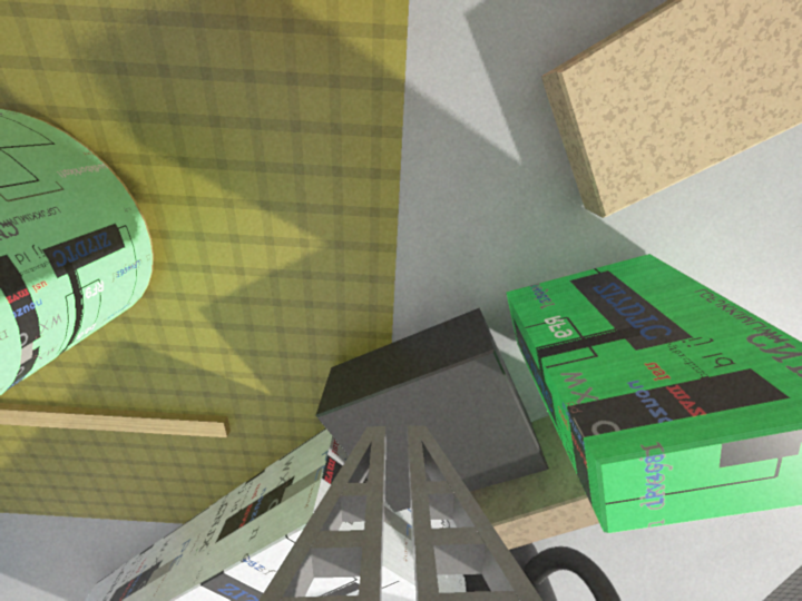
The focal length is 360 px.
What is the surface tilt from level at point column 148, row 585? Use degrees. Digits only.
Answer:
90
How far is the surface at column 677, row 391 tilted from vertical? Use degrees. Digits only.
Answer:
0
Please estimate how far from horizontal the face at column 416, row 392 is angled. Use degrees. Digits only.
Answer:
0
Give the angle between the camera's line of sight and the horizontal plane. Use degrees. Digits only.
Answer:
63
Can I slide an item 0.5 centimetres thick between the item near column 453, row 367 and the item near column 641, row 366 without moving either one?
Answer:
Yes.
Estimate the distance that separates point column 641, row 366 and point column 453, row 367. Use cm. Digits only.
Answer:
5.2
